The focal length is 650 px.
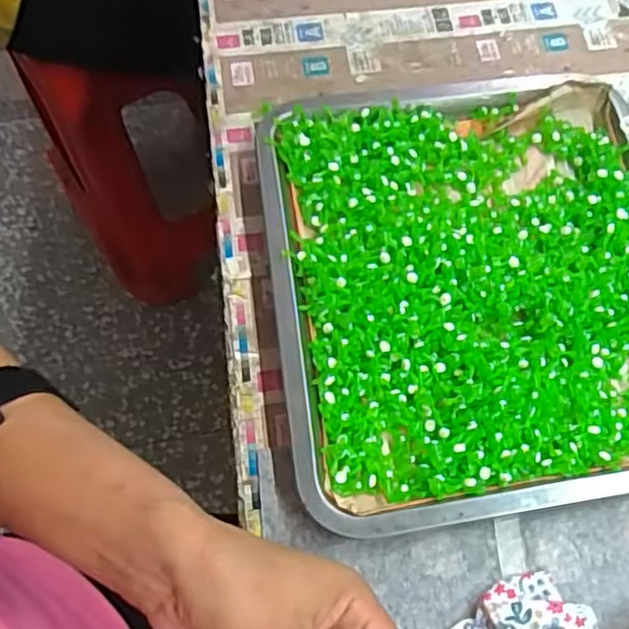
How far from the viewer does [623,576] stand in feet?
1.02

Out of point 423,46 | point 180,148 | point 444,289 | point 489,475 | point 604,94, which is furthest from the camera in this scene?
point 180,148

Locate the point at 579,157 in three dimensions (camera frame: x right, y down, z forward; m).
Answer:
(0.187, -0.109, 0.456)

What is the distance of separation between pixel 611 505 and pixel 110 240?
3.243 ft

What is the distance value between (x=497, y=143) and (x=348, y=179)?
0.11 metres

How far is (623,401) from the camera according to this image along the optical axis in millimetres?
356

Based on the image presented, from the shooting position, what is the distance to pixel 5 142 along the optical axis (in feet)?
5.12

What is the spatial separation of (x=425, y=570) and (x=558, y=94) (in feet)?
1.14

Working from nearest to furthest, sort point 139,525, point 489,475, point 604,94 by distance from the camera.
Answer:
point 139,525, point 489,475, point 604,94

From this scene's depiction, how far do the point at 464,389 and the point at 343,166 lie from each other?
0.603 feet

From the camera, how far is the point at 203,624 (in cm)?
26.3

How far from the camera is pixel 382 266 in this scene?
1.344 feet

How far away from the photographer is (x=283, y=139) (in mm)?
476

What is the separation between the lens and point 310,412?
0.37 m

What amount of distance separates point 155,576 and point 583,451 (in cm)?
22.7

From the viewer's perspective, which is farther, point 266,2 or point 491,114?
point 266,2

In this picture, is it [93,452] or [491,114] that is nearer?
[93,452]

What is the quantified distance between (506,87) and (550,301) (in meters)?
0.18

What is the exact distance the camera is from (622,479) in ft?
1.05

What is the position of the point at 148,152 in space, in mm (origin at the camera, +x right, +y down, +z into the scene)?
(-337, -328, 1570)

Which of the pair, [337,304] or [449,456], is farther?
[337,304]

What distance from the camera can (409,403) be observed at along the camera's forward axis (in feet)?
1.21

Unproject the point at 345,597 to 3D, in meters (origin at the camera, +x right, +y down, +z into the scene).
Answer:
(0.014, 0.129, 0.283)
